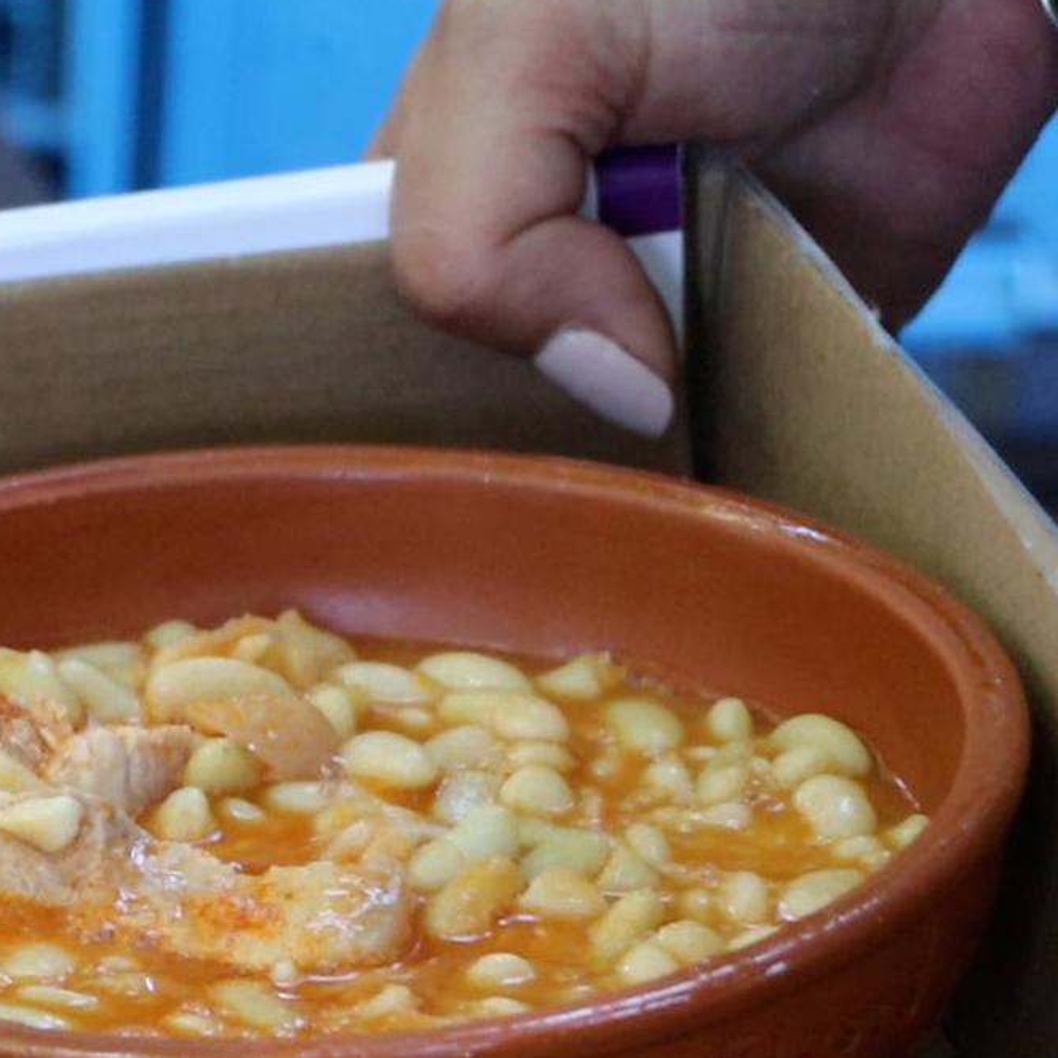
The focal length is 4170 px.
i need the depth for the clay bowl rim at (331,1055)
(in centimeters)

The camera is 41.7 centimeters from the clay bowl rim at (331,1055).

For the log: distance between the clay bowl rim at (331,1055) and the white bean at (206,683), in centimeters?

~10.8 centimeters

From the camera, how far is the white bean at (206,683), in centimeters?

I'd say 51.8 centimeters.

